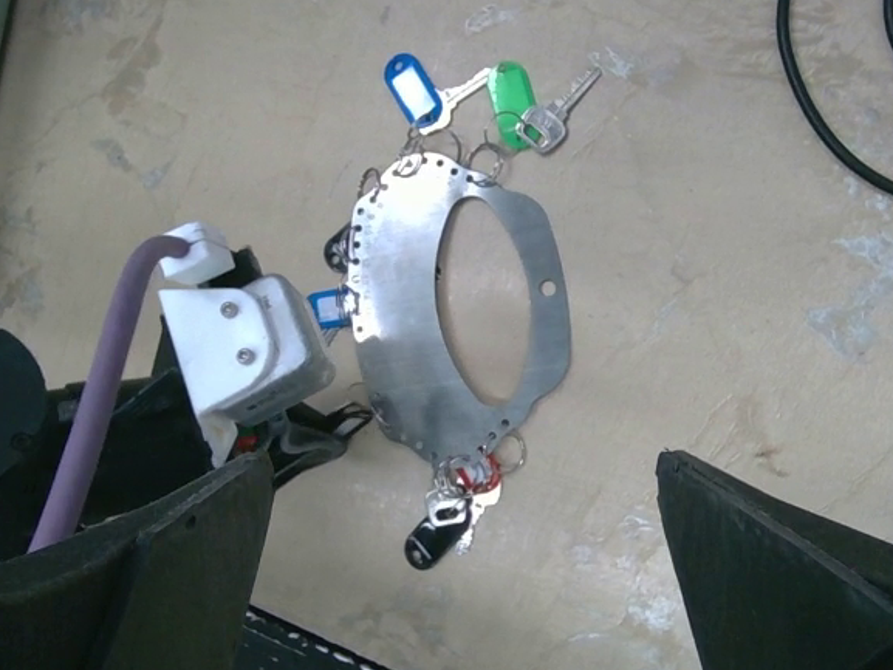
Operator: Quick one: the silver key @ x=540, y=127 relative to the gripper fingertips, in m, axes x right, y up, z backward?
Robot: (0.038, 0.137, -0.211)
